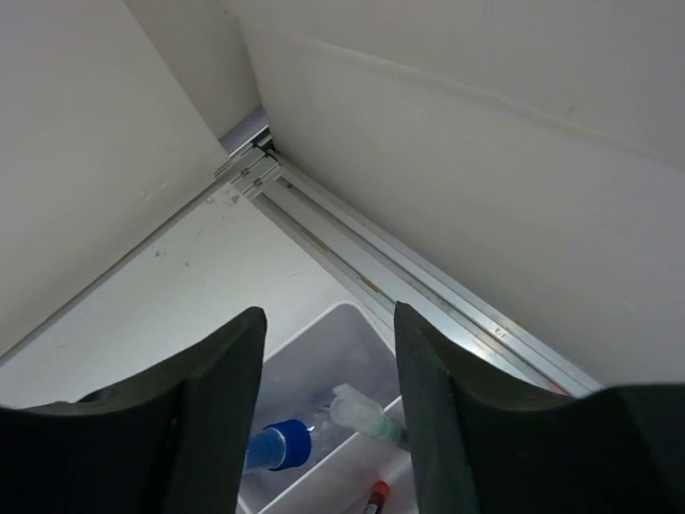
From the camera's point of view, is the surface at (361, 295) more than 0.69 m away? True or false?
False
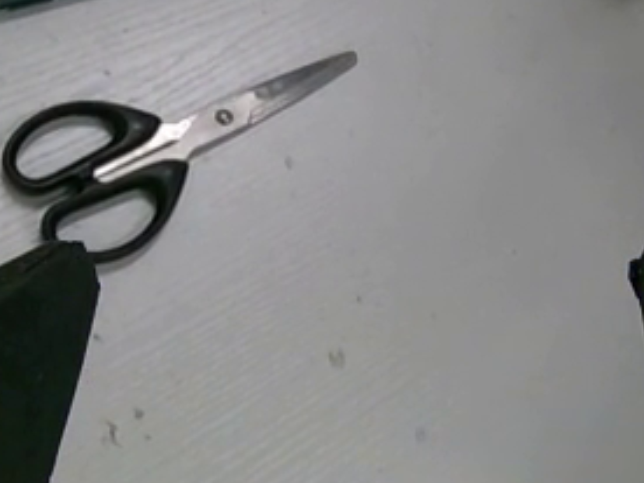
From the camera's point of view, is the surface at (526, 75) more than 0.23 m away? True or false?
True
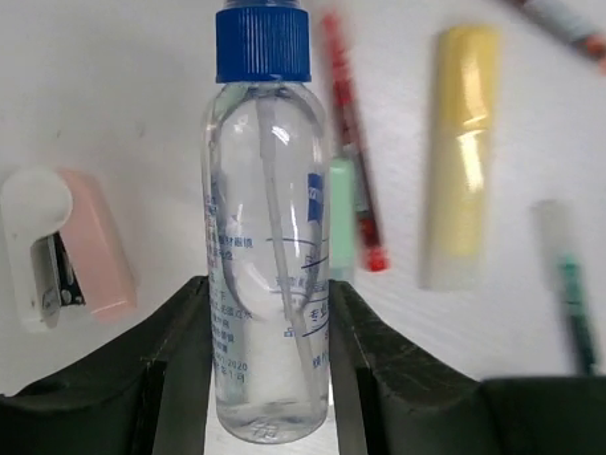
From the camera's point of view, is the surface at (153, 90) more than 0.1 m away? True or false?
True
